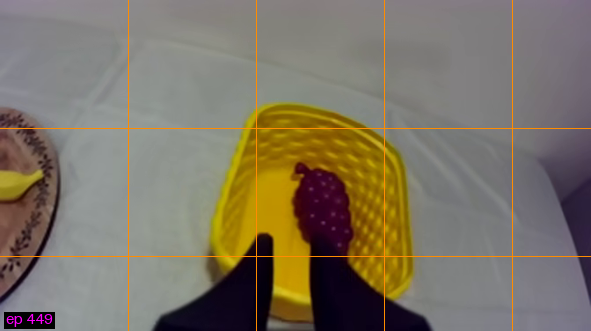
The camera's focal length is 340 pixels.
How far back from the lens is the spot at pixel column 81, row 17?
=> Approximately 49.2 cm.
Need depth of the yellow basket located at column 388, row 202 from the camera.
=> Approximately 36.6 cm.
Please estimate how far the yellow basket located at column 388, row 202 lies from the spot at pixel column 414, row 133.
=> Approximately 25.6 cm.
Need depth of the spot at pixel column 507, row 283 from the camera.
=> Approximately 43.8 cm.
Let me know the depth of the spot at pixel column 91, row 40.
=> Approximately 48.2 cm.
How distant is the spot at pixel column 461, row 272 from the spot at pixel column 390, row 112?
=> Approximately 30.4 cm.
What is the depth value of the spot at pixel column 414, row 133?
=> Approximately 57.9 cm.
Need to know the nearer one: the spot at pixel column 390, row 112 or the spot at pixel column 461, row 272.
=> The spot at pixel column 461, row 272.
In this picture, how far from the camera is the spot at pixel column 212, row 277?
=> Approximately 32.8 cm.
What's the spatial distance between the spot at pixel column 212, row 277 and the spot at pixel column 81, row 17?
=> Approximately 53.2 cm.
